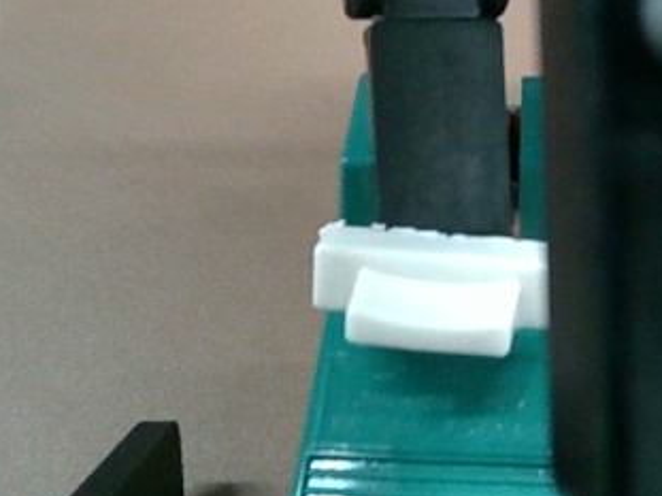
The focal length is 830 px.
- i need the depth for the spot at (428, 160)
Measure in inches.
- 5.4 in
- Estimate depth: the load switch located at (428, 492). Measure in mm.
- 126 mm
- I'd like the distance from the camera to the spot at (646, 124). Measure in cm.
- 5.8 cm
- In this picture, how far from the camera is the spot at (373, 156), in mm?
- 138 mm
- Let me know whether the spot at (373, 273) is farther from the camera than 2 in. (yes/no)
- yes
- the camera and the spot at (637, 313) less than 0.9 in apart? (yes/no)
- no
